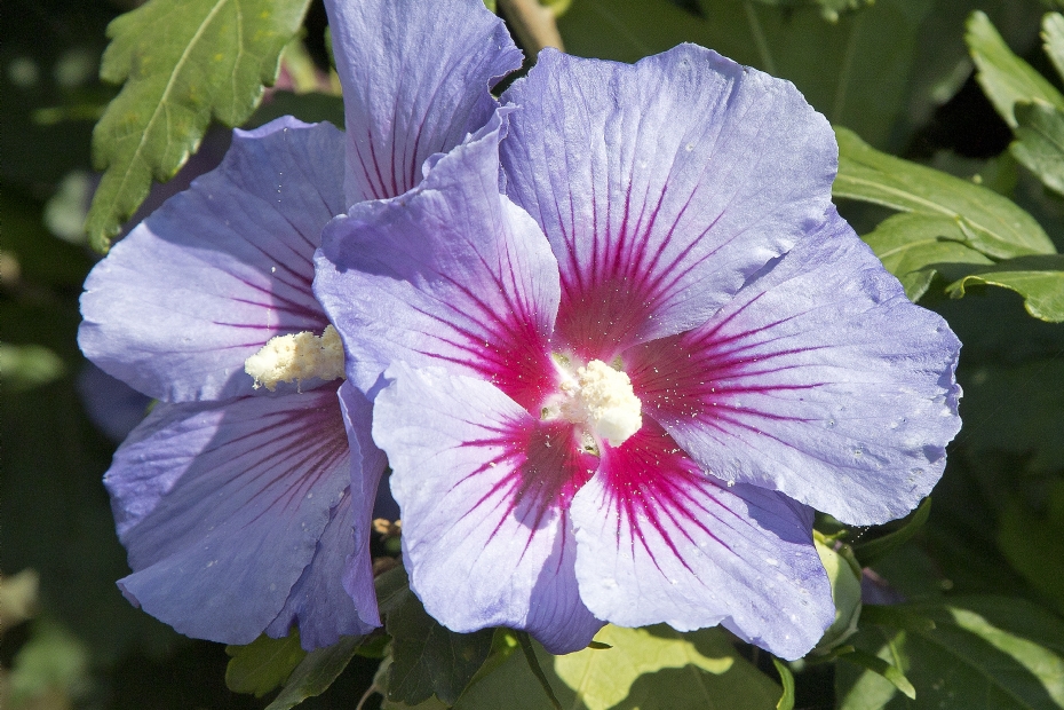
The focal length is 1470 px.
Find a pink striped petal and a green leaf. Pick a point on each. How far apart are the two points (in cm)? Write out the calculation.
Pink striped petal: at (812, 384), depth ≈ 20.9 cm
Green leaf: at (937, 199), depth ≈ 26.6 cm
Difference across the image ≈ 4.6 cm
Depth difference = 26.6 - 20.9 = 5.7 cm
Straight-line distance = √(difference across the image² + depth difference²) = √(4.6² + 5.7²) = 7.3 cm
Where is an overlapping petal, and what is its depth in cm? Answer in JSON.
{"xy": [661, 184], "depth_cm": 21.2}
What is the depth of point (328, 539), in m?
0.214
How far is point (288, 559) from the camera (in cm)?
21.3
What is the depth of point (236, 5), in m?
0.255
